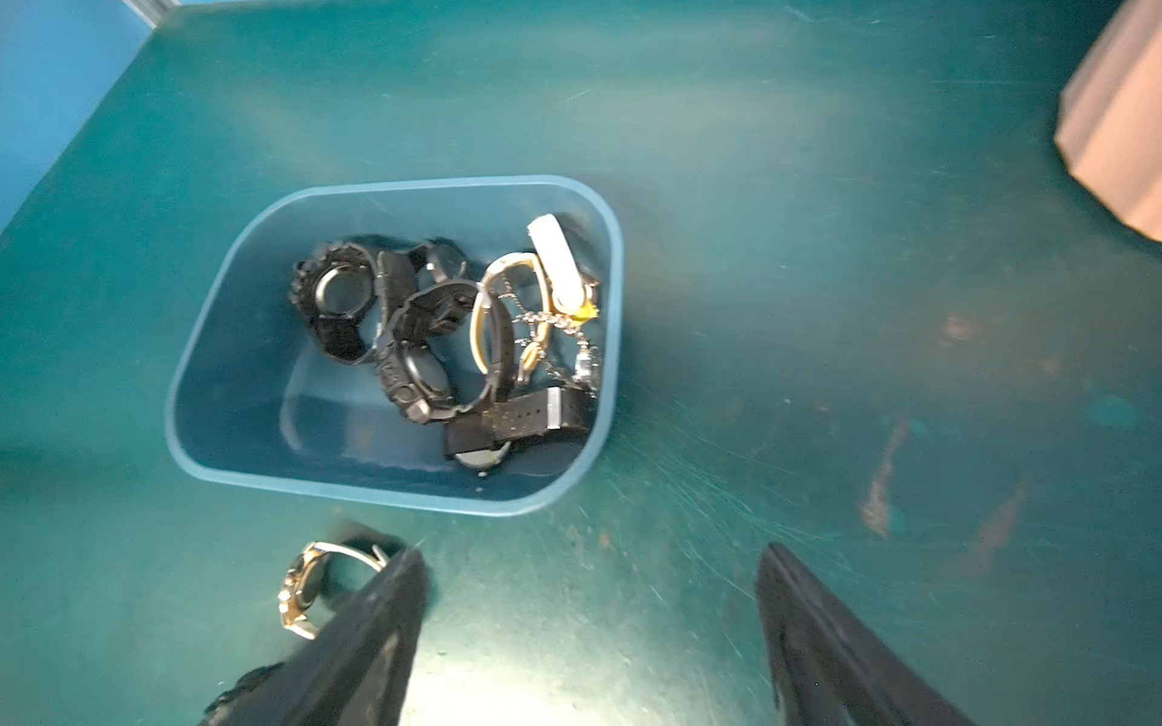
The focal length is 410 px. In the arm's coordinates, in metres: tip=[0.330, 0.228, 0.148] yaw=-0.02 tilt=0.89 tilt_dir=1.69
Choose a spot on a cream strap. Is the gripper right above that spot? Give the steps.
Cream strap: at (522, 258)
Going straight down, the gripper lands at: (625, 562)
Error right in the image ~ -0.053 m
Error up in the image ~ 0.159 m
Image right, in the arm's axes = (cos(yaw), sin(yaw)) = (cos(-0.02), sin(-0.02)) = (1.000, -0.020)
Image up, in the arm's axes = (-sin(yaw), cos(yaw)) = (0.020, 1.000)
Move = error right * image right + error up * image up = -0.053 * (1.000, -0.020) + 0.159 * (0.020, 1.000) = (-0.050, 0.160) m
New position = tip + move = (0.330, 0.228) + (-0.050, 0.160) = (0.280, 0.388) m
Distance to move = sqrt((-0.050)**2 + 0.160**2) = 0.168 m
Lined up (within 0.02 m)? 0.168 >= 0.02, so no
